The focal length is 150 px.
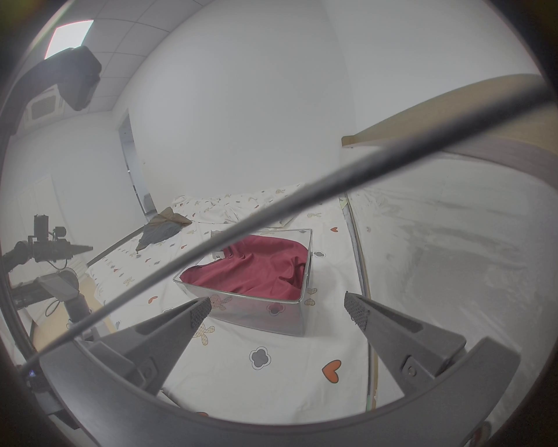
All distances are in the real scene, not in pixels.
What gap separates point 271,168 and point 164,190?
1.757 m

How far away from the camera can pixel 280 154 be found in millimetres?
1241

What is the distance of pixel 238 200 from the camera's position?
4.315ft

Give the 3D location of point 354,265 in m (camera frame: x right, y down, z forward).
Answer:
(0.237, 0.126, 0.436)

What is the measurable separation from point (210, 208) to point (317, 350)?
46.30 inches

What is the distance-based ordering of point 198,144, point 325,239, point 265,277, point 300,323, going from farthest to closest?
1. point 198,144
2. point 325,239
3. point 265,277
4. point 300,323

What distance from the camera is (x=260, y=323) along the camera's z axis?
28.4 cm

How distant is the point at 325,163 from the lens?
3.851 ft

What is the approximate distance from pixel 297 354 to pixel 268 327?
8.2cm

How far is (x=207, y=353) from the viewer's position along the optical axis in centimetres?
26.0

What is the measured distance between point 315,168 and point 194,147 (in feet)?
4.361

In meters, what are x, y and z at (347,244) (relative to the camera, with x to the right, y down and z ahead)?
(0.258, 0.071, 0.536)

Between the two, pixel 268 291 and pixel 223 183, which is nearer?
pixel 268 291

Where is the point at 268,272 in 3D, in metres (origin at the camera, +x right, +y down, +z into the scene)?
(-0.028, 0.125, 0.388)

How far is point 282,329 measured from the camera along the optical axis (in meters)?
0.278

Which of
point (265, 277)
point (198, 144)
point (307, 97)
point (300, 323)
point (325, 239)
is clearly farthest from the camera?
point (198, 144)

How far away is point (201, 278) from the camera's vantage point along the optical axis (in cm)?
34.2

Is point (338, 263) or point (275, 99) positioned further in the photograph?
point (275, 99)

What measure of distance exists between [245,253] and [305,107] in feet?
3.965

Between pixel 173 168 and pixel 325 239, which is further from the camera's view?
pixel 173 168

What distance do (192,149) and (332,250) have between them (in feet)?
5.772

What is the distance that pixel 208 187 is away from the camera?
162.7 cm

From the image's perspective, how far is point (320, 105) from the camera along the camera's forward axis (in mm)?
975
